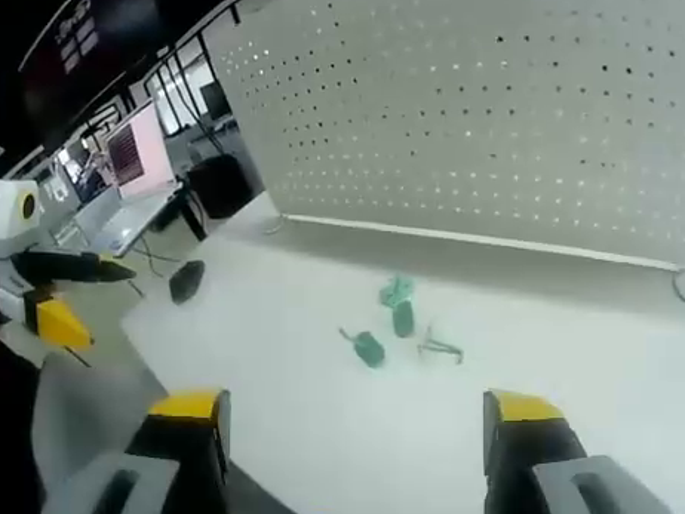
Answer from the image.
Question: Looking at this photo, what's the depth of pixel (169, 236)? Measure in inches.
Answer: 121.1

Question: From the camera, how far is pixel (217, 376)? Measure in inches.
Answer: 13.9

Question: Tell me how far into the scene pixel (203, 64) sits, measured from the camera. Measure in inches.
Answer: 174.2

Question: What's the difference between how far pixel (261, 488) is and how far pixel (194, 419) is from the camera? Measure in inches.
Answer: 5.7

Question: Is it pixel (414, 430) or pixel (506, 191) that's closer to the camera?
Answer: pixel (414, 430)

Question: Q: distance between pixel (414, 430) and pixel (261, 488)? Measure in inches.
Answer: 6.0

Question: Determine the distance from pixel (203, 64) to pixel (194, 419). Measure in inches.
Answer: 238.9

